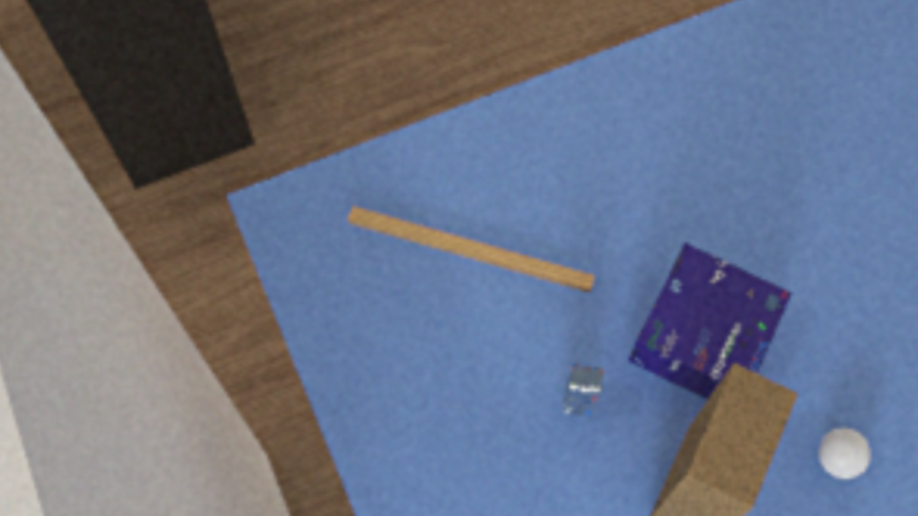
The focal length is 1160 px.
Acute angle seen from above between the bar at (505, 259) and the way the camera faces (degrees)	72
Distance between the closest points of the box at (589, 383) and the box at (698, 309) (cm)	4.6
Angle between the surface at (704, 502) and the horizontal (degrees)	89
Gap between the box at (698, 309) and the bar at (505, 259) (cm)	5.9
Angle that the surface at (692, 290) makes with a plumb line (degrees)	90
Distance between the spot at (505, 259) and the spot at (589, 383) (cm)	17.2
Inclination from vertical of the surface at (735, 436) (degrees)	90
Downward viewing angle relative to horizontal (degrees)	67
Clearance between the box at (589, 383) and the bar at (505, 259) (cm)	9.7
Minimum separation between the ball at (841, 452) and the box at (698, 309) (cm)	7.7
